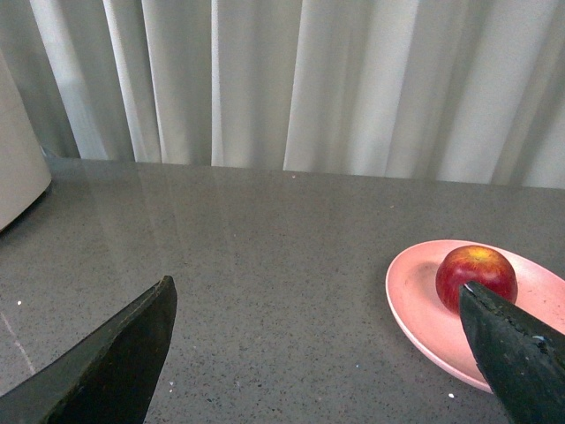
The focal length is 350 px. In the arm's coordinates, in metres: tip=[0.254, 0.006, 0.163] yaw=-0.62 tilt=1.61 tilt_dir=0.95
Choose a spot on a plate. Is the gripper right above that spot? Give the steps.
Plate: pixel (434, 329)
Going straight down, the gripper lands: below the picture
Offset right in the picture ≈ 0.164 m
Offset up in the picture ≈ 0.202 m
Picture right, in the arm's axes = (cos(yaw), sin(yaw)) = (cos(-0.62), sin(-0.62)) = (0.814, -0.581)
Picture up, in the arm's axes = (-sin(yaw), cos(yaw)) = (0.581, 0.814)
Move = offset right · picture right + offset up · picture up = 0.164 · (0.814, -0.581) + 0.202 · (0.581, 0.814) = (0.251, 0.069) m
Target = tip + move = (0.254, 0.006) + (0.251, 0.069) = (0.505, 0.075) m
Length of the move = √(0.251² + 0.069²) = 0.260 m
Lined up (within 0.02 m)? 0.260 ≥ 0.02, so no
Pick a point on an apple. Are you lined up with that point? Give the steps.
Apple: pixel (479, 264)
Going straight down, the gripper lands: below the picture
Offset right in the picture ≈ 0.203 m
Offset up in the picture ≈ 0.223 m
Picture right, in the arm's axes = (cos(yaw), sin(yaw)) = (cos(-0.62), sin(-0.62)) = (0.814, -0.581)
Picture up, in the arm's axes = (-sin(yaw), cos(yaw)) = (0.581, 0.814)
Move = offset right · picture right + offset up · picture up = 0.203 · (0.814, -0.581) + 0.223 · (0.581, 0.814) = (0.295, 0.064) m
Target = tip + move = (0.254, 0.006) + (0.295, 0.064) = (0.549, 0.070) m
Length of the move = √(0.295² + 0.064²) = 0.302 m
Lined up (within 0.02 m)? 0.302 ≥ 0.02, so no
